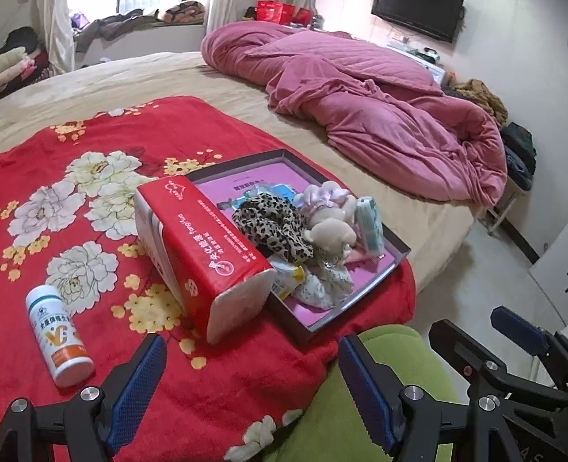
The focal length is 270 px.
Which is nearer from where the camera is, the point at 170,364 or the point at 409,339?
the point at 170,364

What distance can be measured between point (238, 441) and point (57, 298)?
0.247 meters

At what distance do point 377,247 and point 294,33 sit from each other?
118.4 centimetres

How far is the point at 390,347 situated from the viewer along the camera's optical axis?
0.264 m

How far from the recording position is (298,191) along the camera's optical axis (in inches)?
18.92

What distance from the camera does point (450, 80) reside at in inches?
63.04

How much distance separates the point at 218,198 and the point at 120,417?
0.386 metres

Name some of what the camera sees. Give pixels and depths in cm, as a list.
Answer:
- bottle (57, 333): 18.2 cm

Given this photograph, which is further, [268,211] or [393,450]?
[268,211]

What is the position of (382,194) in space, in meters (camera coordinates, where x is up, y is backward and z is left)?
(0.081, -0.558, -0.212)

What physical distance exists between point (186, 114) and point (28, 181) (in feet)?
1.392

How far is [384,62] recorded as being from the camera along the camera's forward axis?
0.795m

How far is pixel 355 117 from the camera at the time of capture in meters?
0.597

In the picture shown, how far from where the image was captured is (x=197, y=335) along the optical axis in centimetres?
26.2

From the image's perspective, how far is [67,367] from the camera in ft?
0.547

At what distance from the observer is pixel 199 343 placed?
0.842ft

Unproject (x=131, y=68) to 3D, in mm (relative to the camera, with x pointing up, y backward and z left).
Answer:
(892, -1090, 762)

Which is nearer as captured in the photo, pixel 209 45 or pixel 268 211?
pixel 268 211
